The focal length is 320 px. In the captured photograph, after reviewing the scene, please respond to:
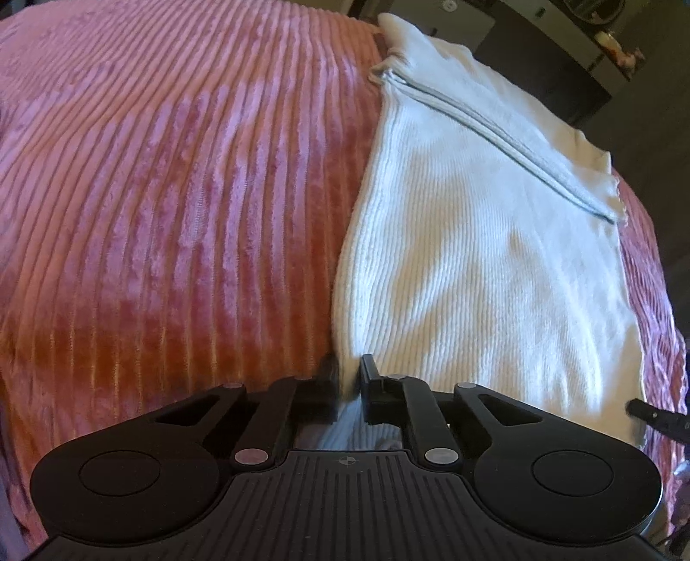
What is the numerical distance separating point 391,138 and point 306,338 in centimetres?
13.2

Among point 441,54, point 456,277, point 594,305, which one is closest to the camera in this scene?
point 456,277

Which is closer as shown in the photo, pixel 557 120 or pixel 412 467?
pixel 412 467

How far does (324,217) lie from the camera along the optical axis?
0.539 ft

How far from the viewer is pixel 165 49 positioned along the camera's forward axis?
0.18 meters

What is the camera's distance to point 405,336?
0.15 meters

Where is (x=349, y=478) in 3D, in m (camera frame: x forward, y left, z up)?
(0.056, -0.001, -0.038)

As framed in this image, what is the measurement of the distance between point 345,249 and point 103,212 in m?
0.12

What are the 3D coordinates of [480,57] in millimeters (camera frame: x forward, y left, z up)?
(1312, -738, 1220)

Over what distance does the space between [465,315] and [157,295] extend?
0.498 ft

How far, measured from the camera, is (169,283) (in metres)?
0.12

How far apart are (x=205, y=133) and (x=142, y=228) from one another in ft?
0.22

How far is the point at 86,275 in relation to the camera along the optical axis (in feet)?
0.35

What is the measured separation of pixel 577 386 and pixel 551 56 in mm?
1905

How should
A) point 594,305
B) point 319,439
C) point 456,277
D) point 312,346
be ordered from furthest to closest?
point 594,305 → point 456,277 → point 312,346 → point 319,439

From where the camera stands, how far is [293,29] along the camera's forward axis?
0.25 m

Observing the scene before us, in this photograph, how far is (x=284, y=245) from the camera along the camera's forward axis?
151 millimetres

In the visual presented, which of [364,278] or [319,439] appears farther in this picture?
[364,278]

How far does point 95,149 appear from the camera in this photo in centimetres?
12.7

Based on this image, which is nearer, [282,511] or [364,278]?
[282,511]

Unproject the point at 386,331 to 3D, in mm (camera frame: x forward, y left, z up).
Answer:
(148, -20, -21)

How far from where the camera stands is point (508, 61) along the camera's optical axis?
1.28m

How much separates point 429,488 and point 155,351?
112 millimetres
